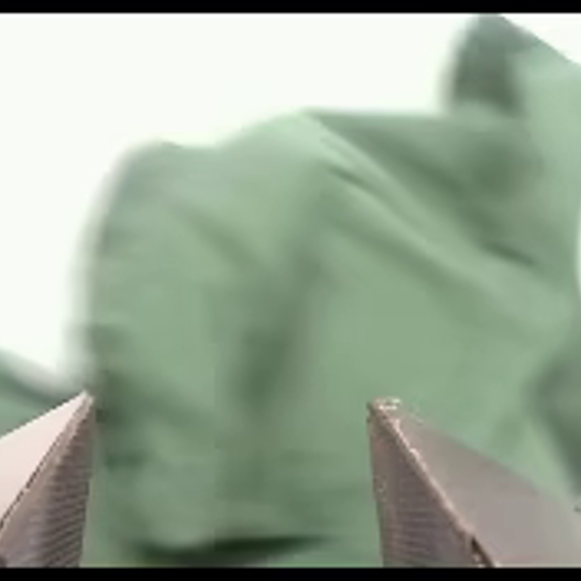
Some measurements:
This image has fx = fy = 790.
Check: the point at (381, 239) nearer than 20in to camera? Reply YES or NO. YES
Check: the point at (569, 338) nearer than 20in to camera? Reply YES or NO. YES
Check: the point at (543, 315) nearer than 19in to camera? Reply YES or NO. YES
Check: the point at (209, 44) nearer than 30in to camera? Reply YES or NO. YES
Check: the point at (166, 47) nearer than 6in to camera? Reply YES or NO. NO
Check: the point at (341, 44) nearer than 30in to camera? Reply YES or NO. YES
